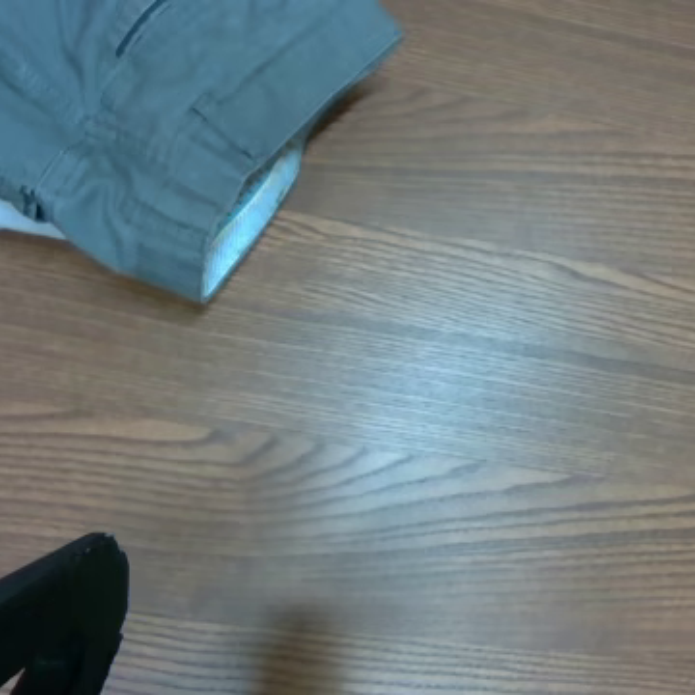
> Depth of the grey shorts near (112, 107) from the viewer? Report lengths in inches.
The camera is 13.9 in from the grey shorts.
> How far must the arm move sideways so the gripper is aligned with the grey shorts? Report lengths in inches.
From here, 7.0 in left.
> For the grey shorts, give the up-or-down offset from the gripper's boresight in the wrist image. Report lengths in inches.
Move 1.6 in up.
